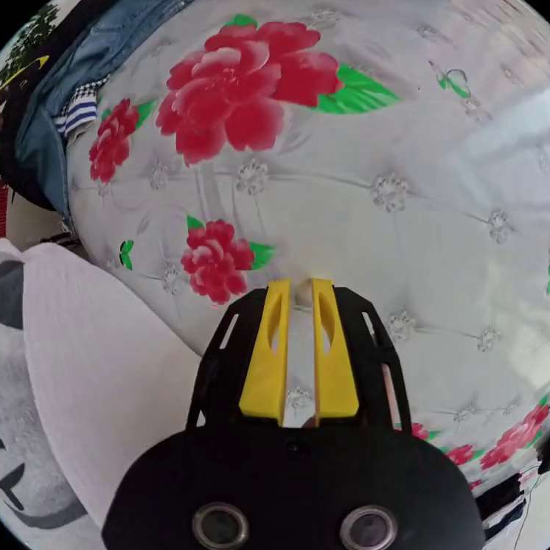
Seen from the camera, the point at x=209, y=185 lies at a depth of 7.3 inches.
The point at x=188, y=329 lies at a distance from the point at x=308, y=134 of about 9.0 inches.
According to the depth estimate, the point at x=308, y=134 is 6.1 inches from the camera.
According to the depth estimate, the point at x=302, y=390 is 7.9 inches from the camera.
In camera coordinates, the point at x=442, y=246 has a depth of 5.6 inches.
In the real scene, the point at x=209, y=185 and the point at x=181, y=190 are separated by 1.3 inches, point to point.
